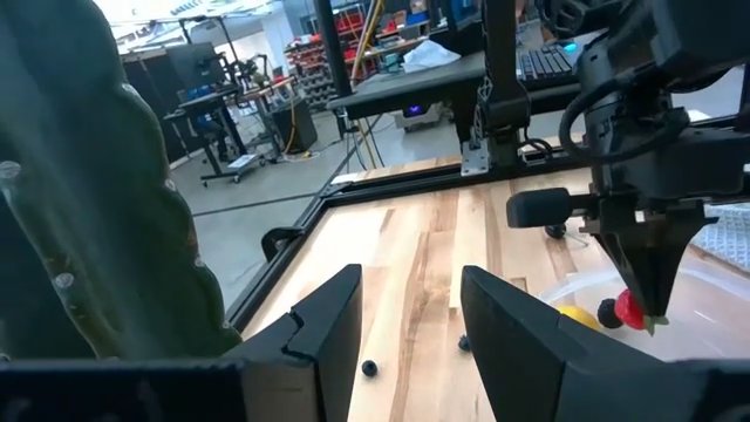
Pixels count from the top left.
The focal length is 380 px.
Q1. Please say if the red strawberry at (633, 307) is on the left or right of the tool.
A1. right

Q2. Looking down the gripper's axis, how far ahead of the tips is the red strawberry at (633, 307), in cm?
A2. around 19 centimeters

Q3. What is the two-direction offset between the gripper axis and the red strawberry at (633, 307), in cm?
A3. right by 21 centimeters and down by 14 centimeters

